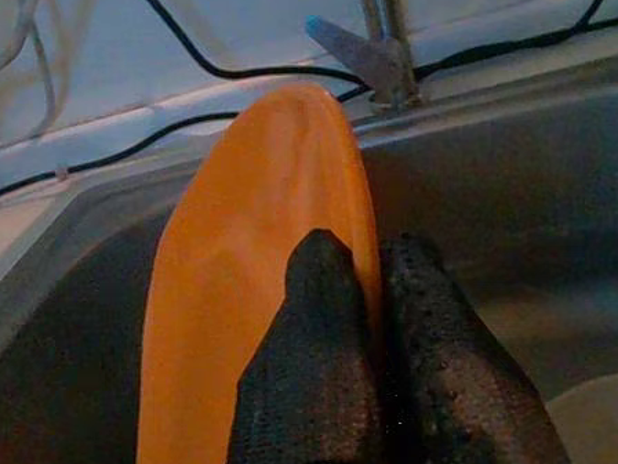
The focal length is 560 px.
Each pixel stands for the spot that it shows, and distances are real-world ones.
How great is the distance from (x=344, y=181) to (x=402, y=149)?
28.9 centimetres

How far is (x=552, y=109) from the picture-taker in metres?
0.351

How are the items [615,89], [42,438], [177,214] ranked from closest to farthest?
1. [177,214]
2. [42,438]
3. [615,89]

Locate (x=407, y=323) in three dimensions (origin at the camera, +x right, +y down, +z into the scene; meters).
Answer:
(0.012, 0.012, 0.070)

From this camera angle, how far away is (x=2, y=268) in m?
0.366

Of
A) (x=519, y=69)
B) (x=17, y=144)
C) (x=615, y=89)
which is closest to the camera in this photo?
(x=615, y=89)

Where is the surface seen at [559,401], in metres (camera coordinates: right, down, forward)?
(0.142, 0.096, 0.310)

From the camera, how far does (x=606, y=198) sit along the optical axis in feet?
1.200

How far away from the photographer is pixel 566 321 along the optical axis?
397 mm

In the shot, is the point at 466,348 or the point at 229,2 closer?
the point at 466,348

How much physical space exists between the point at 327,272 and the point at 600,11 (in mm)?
425

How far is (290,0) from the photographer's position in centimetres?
40.8

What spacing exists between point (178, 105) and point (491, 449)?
44.2 centimetres

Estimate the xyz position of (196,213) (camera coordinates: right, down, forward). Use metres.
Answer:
(-0.048, -0.008, 0.236)

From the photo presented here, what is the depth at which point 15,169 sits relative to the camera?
0.488 meters

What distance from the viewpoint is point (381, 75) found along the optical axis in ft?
1.195

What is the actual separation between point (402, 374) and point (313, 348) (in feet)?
0.039

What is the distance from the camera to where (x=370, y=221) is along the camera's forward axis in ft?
0.289

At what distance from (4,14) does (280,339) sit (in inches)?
18.23

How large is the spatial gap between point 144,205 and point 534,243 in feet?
0.914

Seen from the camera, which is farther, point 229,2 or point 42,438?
point 229,2

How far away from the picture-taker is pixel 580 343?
0.385 meters

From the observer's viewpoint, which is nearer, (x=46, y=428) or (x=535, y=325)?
(x=46, y=428)
